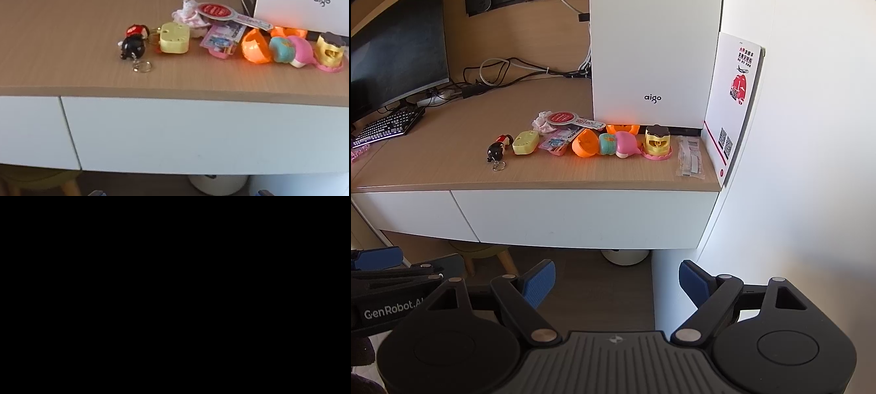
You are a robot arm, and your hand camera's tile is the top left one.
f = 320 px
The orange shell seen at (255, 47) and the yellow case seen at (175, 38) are 0.10 m apart.
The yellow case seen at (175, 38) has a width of 0.04 m.
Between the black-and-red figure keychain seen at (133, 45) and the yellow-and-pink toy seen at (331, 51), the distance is 0.27 m.
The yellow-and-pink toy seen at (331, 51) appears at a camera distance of 0.40 m.
